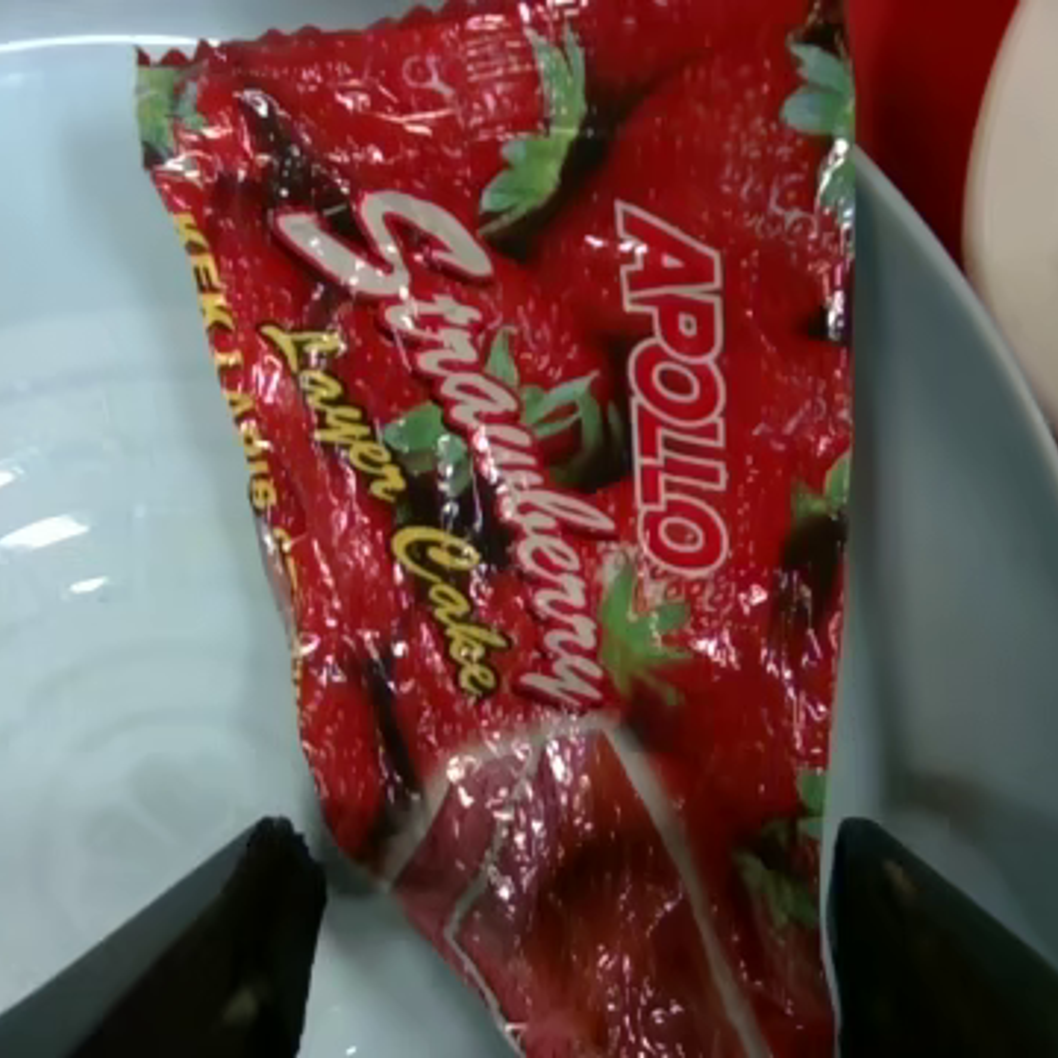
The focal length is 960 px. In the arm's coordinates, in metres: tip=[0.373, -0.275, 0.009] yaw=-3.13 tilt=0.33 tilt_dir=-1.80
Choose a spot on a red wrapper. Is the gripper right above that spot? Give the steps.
Red wrapper: at (509, 195)
Where the gripper would land: (565, 869)
Error right in the picture: about -0.006 m
Error up in the picture: about 0.063 m
Picture right, in the arm's axes = (cos(yaw), sin(yaw)) = (cos(-3.13), sin(-3.13)) = (-1.000, -0.012)
Picture up, in the arm's axes = (-sin(yaw), cos(yaw)) = (0.012, -1.000)
Move = error right * picture right + error up * picture up = -0.006 * (-1.000, -0.012) + 0.063 * (0.012, -1.000) = (0.007, -0.063) m
Goal = tip + move = (0.373, -0.275) + (0.007, -0.063) = (0.380, -0.338) m
Distance to move = sqrt(0.007^2 + (-0.063)^2) = 0.063 m
Lined up (within 0.02 m)? 0.063 >= 0.02, so no
